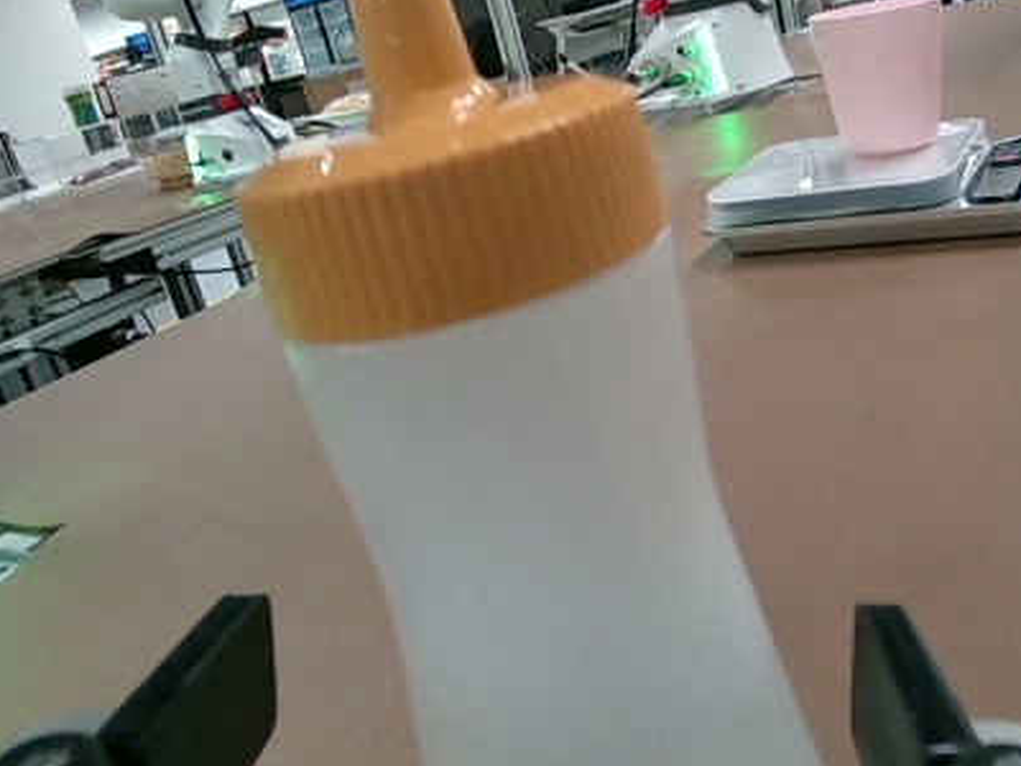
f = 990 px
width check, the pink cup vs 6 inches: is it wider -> No.
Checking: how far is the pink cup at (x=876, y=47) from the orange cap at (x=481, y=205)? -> Around 19.0 inches.
